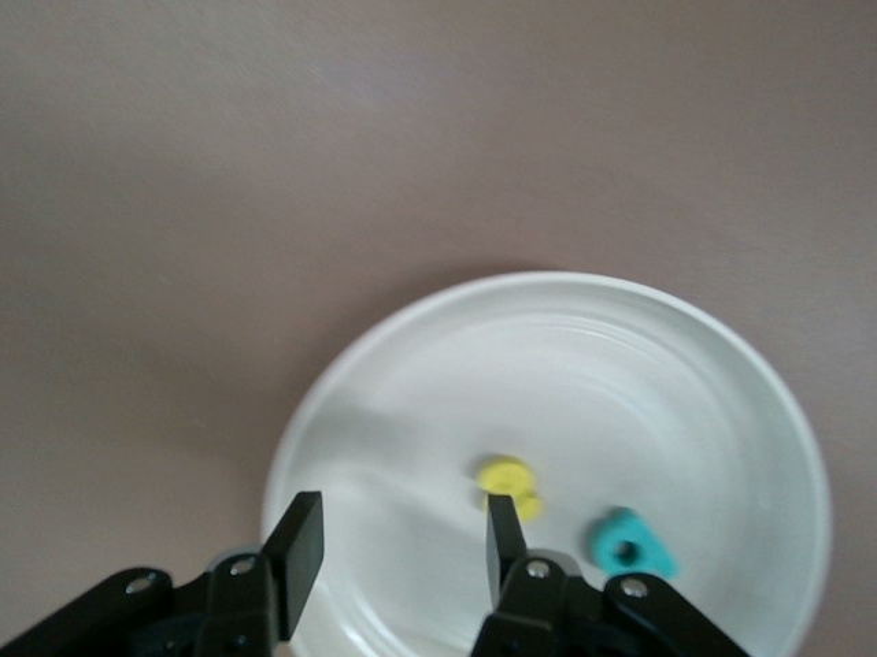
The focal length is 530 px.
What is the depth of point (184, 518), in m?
0.213
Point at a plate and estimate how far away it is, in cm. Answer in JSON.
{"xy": [635, 404], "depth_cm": 19.9}
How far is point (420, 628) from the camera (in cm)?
21.5
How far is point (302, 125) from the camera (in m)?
0.190
